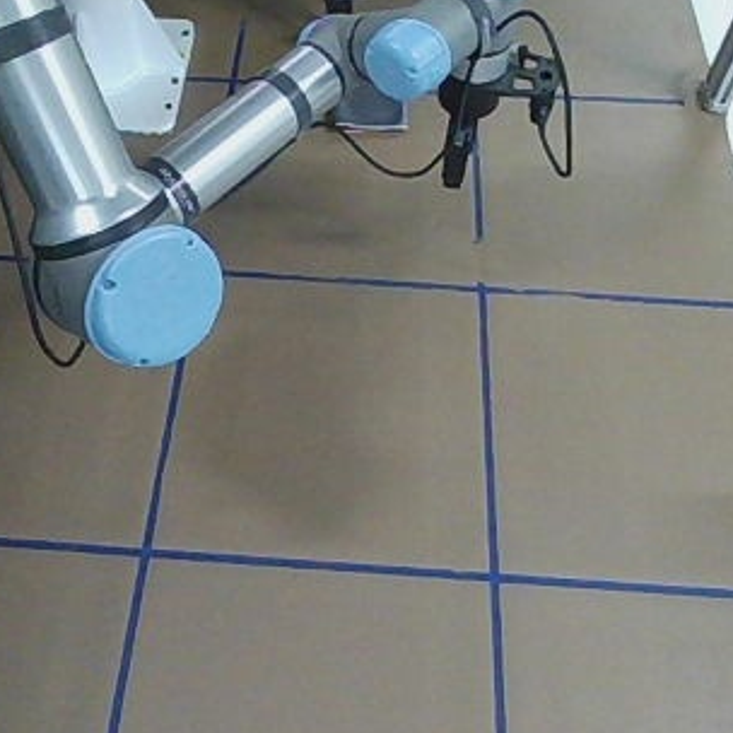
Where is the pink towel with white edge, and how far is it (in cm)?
(365, 107), 143.0 cm
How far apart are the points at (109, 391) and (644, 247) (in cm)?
77.8
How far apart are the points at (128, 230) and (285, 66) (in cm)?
34.6
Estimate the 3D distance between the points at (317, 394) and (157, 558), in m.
0.281
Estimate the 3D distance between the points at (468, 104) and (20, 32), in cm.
55.9
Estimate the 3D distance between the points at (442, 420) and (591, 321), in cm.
26.2
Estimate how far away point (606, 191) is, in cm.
134.6
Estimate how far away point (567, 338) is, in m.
1.192
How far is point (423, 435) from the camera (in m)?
1.112
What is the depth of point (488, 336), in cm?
119.3
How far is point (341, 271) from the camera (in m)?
1.257
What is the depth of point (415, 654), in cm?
95.9
